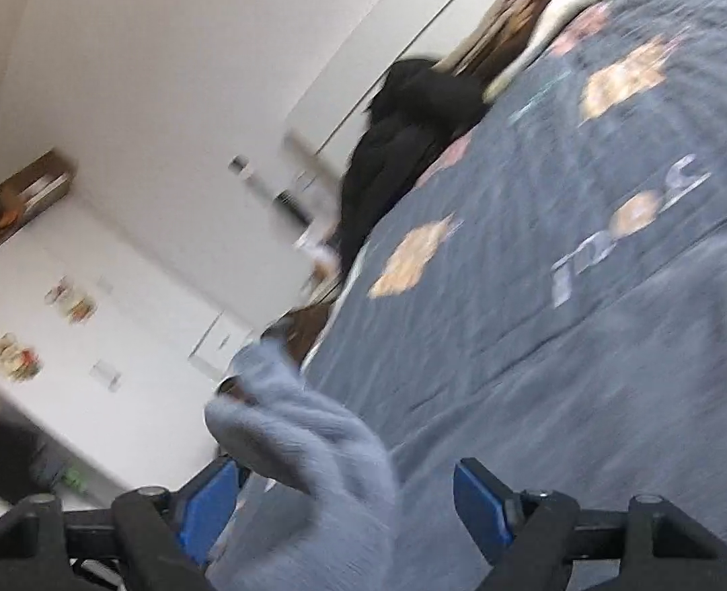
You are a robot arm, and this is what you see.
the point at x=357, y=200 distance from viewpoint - 166 centimeters.
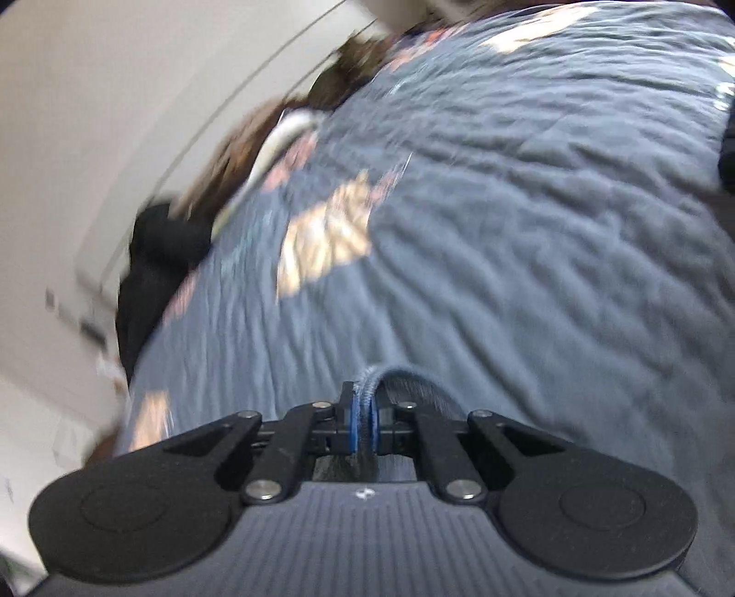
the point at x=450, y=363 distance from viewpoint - 22 centimeters.
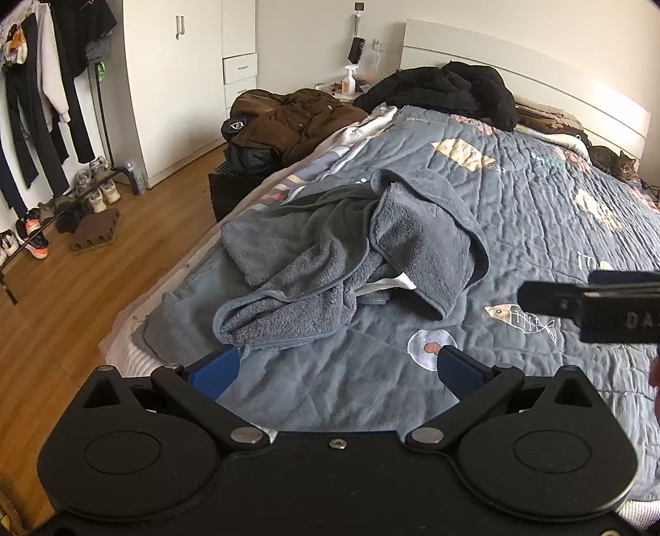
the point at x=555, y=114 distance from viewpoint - 115 centimeters.
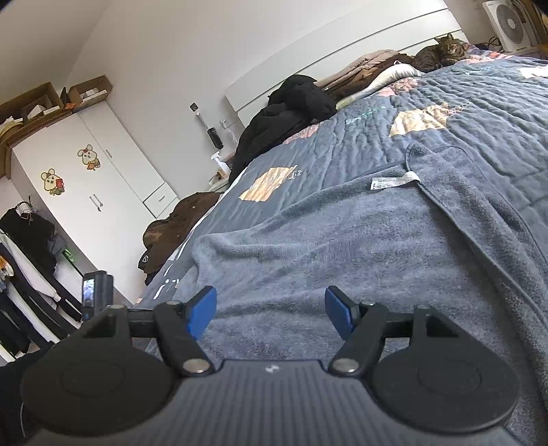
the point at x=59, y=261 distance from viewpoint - 158 centimeters.
